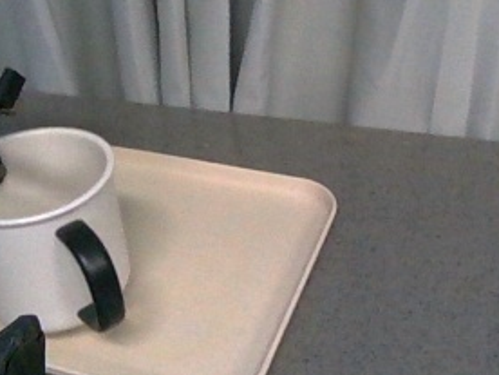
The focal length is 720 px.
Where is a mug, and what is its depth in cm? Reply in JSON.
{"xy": [40, 234], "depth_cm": 36.5}
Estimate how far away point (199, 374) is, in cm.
40.5
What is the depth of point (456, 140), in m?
0.63
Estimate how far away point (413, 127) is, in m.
0.64
